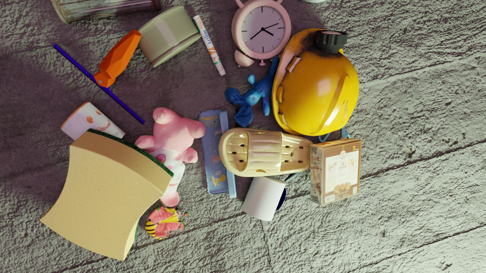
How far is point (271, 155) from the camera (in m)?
0.756
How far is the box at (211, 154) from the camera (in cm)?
82.6
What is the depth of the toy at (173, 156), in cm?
79.1
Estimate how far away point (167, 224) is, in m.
0.808
